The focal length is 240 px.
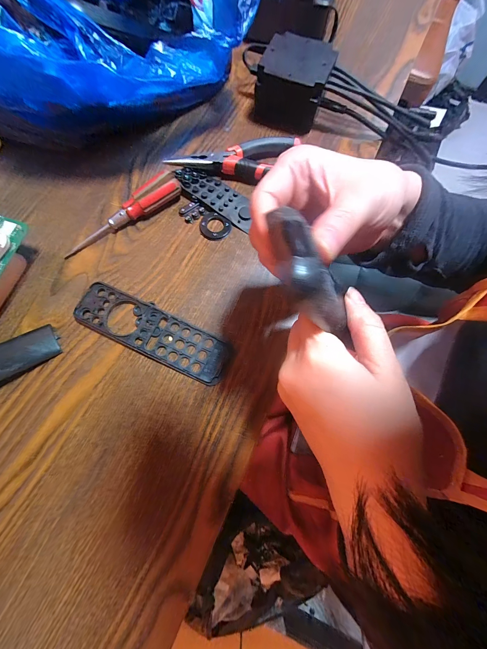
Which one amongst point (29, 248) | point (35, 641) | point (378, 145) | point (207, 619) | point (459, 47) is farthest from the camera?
point (459, 47)

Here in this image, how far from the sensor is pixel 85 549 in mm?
183

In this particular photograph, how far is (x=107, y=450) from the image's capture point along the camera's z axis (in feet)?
0.670

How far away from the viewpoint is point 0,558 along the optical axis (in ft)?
0.590

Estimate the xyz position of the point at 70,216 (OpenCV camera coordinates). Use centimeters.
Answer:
(-18.9, -11.8, 26.5)

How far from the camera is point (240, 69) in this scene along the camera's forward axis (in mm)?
322

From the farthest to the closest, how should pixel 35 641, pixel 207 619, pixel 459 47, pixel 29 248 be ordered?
pixel 459 47, pixel 207 619, pixel 29 248, pixel 35 641

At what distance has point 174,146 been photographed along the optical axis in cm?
29.6

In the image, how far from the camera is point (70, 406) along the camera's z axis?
0.213m

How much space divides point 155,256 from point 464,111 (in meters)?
1.690

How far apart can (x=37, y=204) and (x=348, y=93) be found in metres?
0.368

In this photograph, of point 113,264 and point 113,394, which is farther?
point 113,264

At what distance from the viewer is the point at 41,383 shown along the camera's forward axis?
21.9 centimetres

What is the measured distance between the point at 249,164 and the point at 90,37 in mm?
167

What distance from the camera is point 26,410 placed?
8.34 inches

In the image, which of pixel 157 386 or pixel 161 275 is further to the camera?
pixel 161 275

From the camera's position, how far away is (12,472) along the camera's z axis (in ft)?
0.646

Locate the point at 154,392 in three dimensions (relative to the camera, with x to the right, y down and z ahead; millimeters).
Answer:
(-81, 61, 219)

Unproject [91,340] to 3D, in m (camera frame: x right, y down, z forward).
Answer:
(-0.144, 0.015, 0.230)

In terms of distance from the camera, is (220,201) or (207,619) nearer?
(220,201)

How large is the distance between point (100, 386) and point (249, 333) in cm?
14.4

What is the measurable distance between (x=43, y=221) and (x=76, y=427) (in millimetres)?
219

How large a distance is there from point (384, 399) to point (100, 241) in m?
0.290
